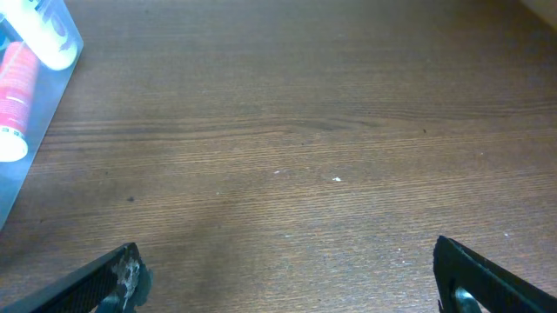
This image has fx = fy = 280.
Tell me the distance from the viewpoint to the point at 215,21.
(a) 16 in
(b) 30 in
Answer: a
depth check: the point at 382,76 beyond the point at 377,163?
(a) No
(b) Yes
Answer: b
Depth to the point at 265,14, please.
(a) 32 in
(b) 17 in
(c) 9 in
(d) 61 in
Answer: b
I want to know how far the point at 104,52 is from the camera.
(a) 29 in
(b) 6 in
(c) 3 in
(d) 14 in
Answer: d
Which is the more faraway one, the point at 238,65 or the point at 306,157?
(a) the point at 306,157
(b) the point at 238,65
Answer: b
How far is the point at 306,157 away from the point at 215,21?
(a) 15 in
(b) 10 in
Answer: b
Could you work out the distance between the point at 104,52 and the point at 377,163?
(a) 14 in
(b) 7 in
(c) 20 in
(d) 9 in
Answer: a
